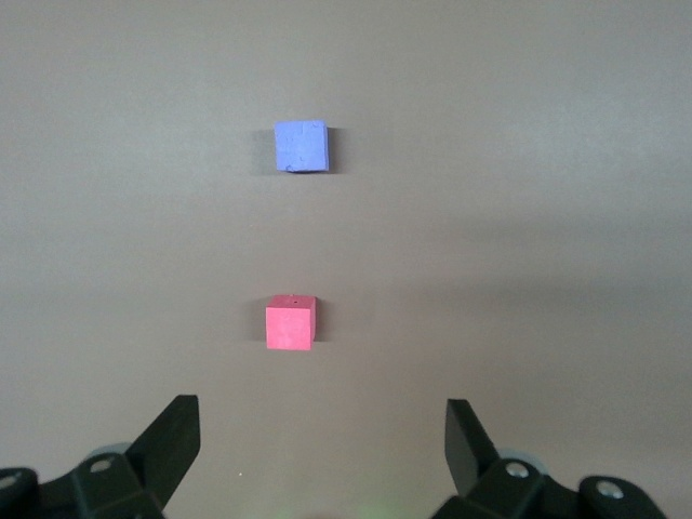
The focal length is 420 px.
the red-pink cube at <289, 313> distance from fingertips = 40.0 centimetres.
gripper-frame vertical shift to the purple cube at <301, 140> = 18.3 centimetres up.
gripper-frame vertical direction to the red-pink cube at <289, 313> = Down.
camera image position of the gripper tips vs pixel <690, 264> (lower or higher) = Lower.
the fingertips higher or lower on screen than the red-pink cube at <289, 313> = Lower.
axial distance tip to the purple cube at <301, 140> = 36.8 centimetres.
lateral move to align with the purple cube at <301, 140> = 5.0 centimetres to the left.
